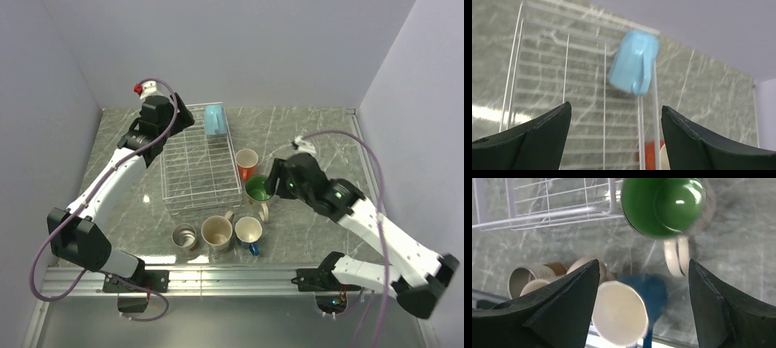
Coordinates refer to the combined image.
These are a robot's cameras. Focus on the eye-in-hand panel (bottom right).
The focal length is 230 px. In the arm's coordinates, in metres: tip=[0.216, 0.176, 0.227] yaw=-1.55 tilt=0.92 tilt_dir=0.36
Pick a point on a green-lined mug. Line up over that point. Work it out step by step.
Green-lined mug: pixel (660, 196)
Spot straight below the gripper: (705, 245)
Offset right in the picture ≈ -0.068 m
Offset up in the picture ≈ 0.077 m
Picture right, in the arm's axes = (cos(yaw), sin(yaw)) = (cos(-1.55), sin(-1.55)) = (0.021, -1.000)
Picture up, in the arm's axes = (-sin(yaw), cos(yaw)) = (1.000, 0.021)
Move = offset right × picture right + offset up × picture up = -0.068 × (0.021, -1.000) + 0.077 × (1.000, 0.021) = (0.076, 0.070) m
Target = tip + move = (0.216, 0.176) + (0.076, 0.070) = (0.292, 0.246) m
Length of the move = √(0.076² + 0.070²) = 0.103 m
Lined up to begin with (within 0.02 m)? 0.103 ≥ 0.02, so no
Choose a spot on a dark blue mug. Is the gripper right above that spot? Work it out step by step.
Dark blue mug: pixel (628, 310)
Spot straight below the gripper: (705, 245)
Offset right in the picture ≈ -0.077 m
Offset up in the picture ≈ -0.079 m
Picture right, in the arm's axes = (cos(yaw), sin(yaw)) = (cos(-1.55), sin(-1.55)) = (0.021, -1.000)
Picture up, in the arm's axes = (-sin(yaw), cos(yaw)) = (1.000, 0.021)
Move = offset right × picture right + offset up × picture up = -0.077 × (0.021, -1.000) + (-0.079) × (1.000, 0.021) = (-0.081, 0.075) m
Target = tip + move = (0.216, 0.176) + (-0.081, 0.075) = (0.135, 0.251) m
Length of the move = √((-0.081)² + 0.075²) = 0.110 m
Lined up (within 0.02 m)? 0.110 ≥ 0.02, so no
